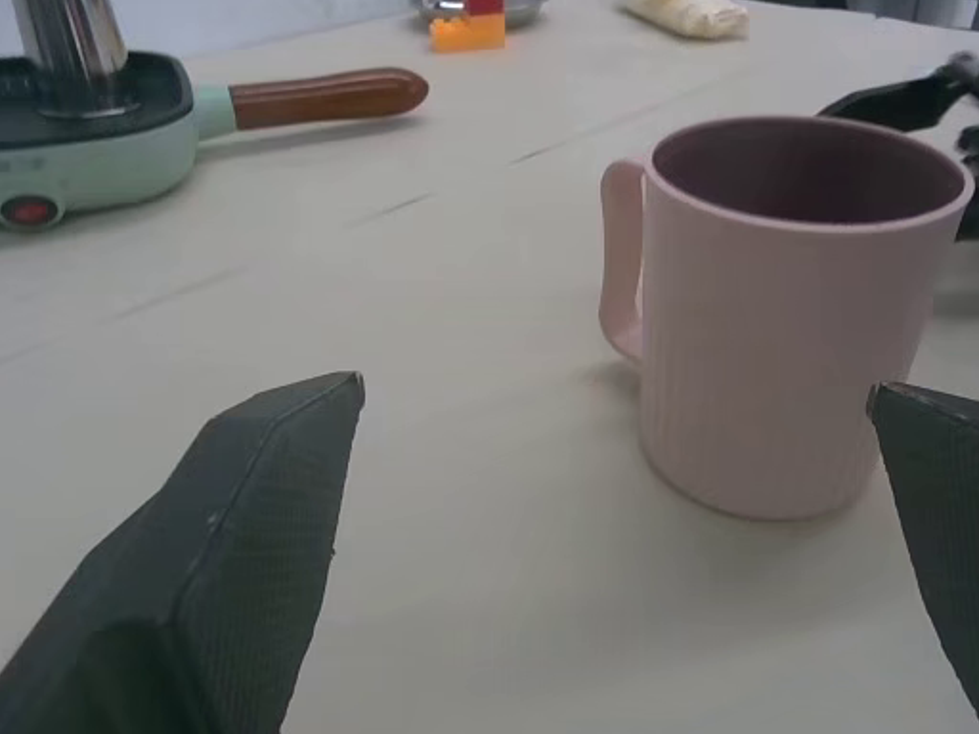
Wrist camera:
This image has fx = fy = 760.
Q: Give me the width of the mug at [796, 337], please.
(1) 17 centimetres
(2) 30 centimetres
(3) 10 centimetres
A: (3)
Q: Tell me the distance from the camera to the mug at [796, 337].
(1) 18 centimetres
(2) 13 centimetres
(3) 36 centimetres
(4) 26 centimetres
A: (1)
